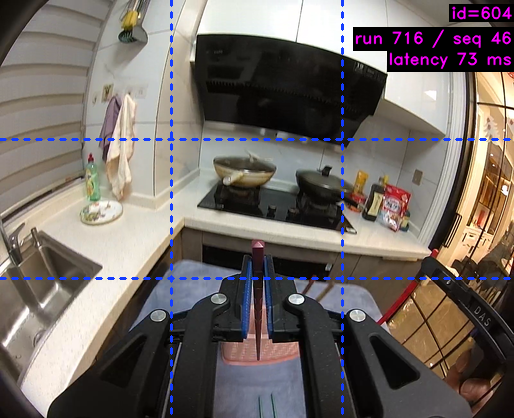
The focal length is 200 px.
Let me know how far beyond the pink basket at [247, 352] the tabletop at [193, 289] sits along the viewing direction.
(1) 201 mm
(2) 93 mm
(1) 201 mm
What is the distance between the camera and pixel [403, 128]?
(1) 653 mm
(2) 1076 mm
(2) 1076 mm
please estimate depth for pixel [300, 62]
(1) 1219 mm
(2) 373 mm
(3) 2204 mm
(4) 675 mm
(4) 675 mm
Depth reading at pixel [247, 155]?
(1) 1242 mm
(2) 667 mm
(1) 1242 mm
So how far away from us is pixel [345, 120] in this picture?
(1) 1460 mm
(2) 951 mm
(2) 951 mm
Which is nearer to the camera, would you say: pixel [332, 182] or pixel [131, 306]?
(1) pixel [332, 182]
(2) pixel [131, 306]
(2) pixel [131, 306]
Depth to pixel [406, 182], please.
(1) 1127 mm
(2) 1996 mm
(1) 1127 mm
